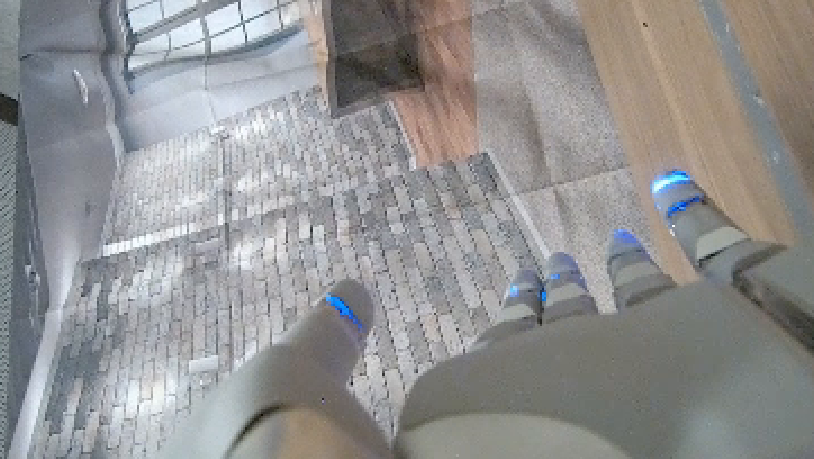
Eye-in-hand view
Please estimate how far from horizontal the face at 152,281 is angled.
89°

